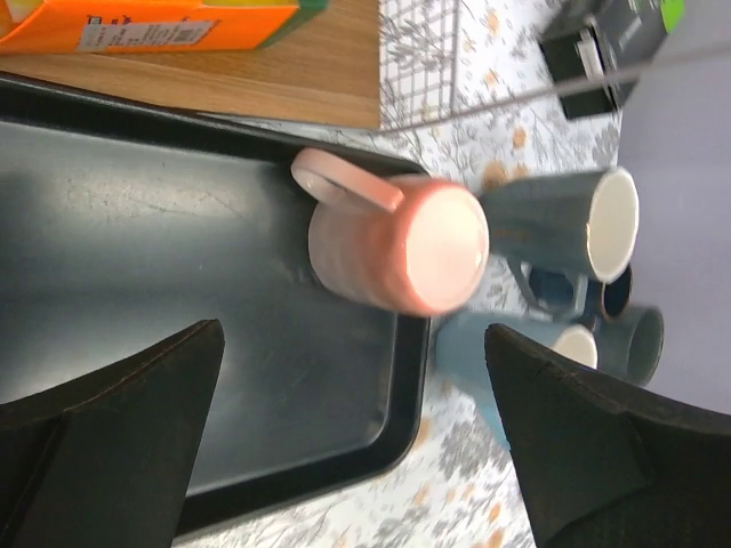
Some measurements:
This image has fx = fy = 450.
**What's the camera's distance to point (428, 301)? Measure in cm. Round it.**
26

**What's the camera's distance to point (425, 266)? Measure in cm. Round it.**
25

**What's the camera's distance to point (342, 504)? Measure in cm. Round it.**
36

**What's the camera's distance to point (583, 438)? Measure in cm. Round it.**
9

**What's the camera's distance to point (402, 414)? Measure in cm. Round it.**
37

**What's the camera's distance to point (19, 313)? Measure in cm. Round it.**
22

